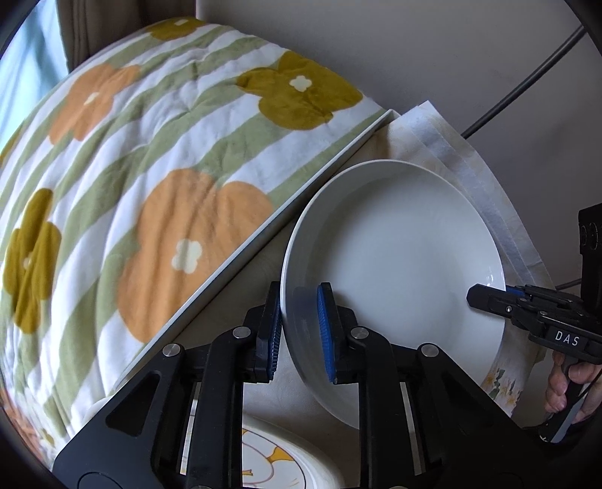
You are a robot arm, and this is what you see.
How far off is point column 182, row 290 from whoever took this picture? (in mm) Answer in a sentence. Measured from the camera, point column 182, row 290 is 261 millimeters away.
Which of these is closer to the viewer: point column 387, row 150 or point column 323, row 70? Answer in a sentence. Between point column 387, row 150 and point column 323, row 70, the one that comes first in depth is point column 387, row 150.
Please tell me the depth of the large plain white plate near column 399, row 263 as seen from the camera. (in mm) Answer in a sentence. The distance from the camera to the large plain white plate near column 399, row 263 comes out to 141 millimeters.
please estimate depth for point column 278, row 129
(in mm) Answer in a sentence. In this image, the depth of point column 278, row 129 is roughly 364 millimeters.
